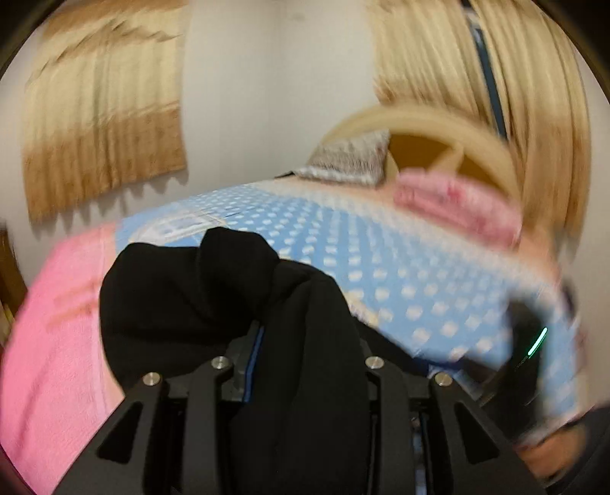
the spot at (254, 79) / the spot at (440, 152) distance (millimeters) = 1671
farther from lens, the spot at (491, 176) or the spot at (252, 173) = spot at (252, 173)
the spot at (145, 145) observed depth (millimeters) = 1308
